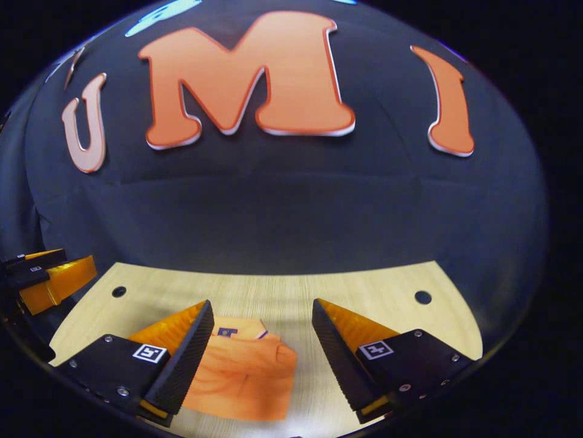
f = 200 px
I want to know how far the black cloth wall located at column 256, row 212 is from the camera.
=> About 36.8 centimeters.
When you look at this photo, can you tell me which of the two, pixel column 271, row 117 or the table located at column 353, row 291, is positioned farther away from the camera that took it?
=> The table located at column 353, row 291.
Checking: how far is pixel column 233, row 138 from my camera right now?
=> About 28.2 centimeters.
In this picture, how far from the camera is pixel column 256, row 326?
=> About 31.7 centimeters.
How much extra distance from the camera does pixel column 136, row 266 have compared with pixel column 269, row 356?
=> About 21.6 centimeters.
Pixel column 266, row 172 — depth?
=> About 32.0 centimeters.
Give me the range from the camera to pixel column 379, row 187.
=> About 33.7 centimeters.
